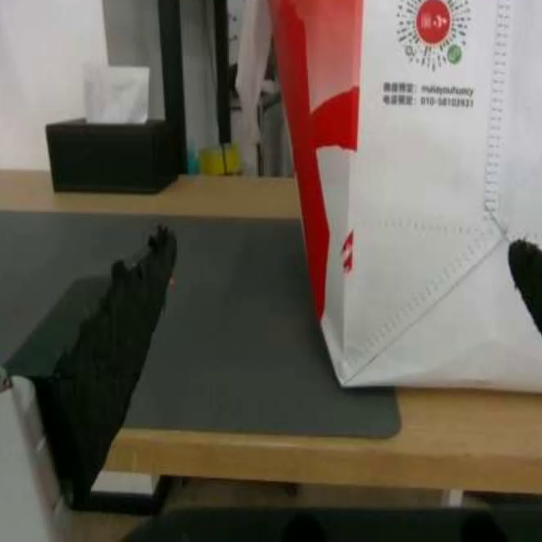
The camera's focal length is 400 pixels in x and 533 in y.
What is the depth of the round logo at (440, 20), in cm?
24.4
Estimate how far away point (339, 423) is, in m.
0.288
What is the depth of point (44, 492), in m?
0.062
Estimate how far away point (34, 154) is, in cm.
88.9
